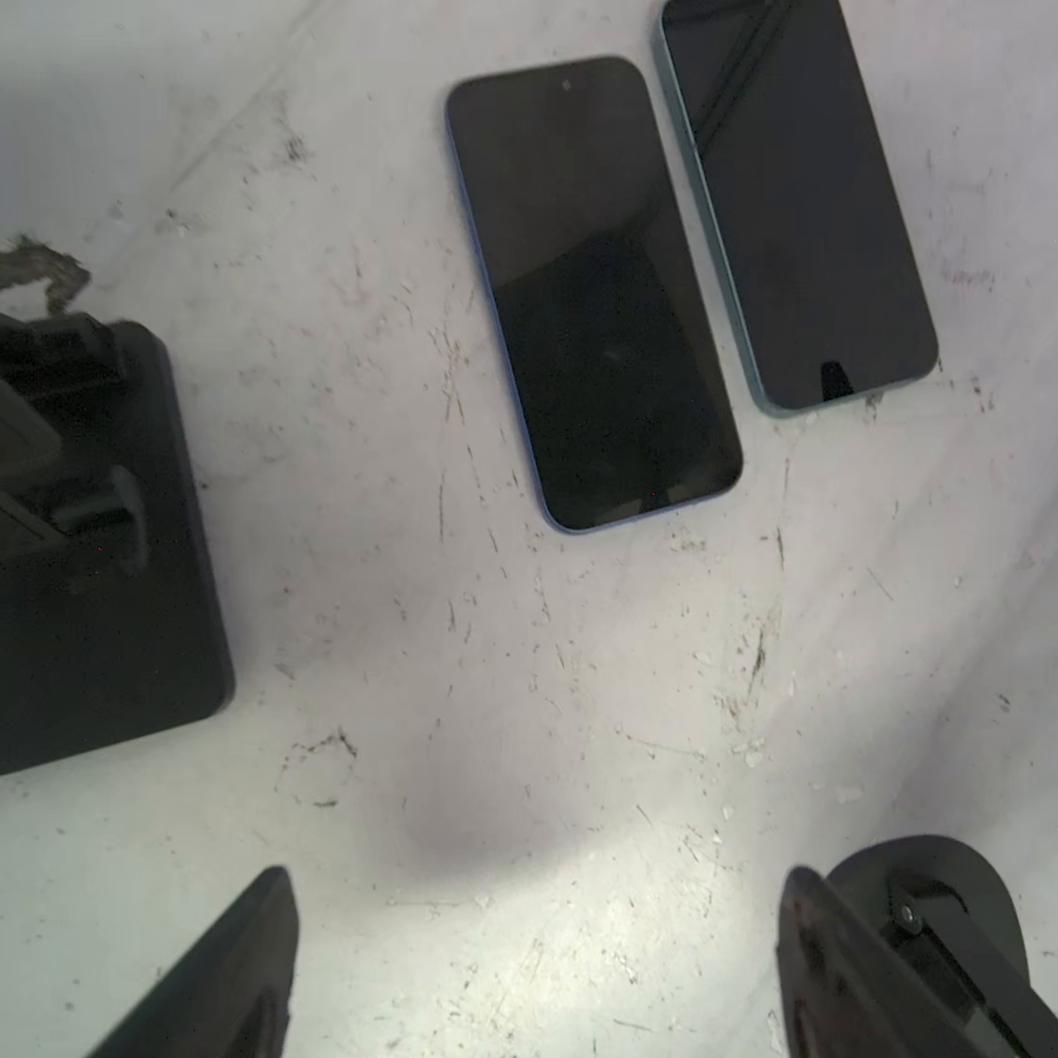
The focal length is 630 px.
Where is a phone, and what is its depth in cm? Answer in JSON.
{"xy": [571, 203], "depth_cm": 21.2}
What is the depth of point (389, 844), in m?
0.194
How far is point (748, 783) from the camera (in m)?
0.211
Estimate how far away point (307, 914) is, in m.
0.189
